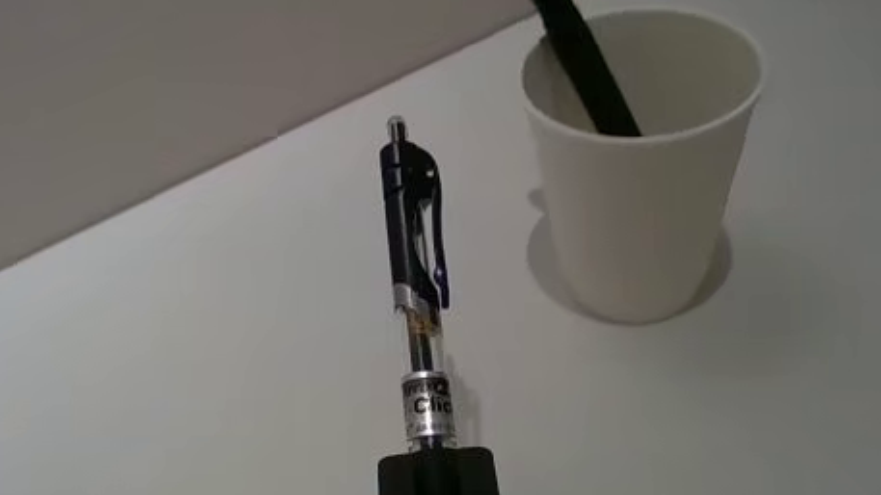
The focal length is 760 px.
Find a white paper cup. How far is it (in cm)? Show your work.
Location: (635, 205)
Edges: (628, 10), (686, 303)
Size in pixels = √((686 − 628)² + (303 − 10)²) = 299 px
Physical size ≈ 11.5 cm
Depth = focal length × physical size ÷ size in pixels = 760 × 11.5 ÷ 299 = 29.2 cm
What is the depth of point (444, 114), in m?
0.406
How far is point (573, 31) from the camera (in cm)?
27.7
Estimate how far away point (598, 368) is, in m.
0.286
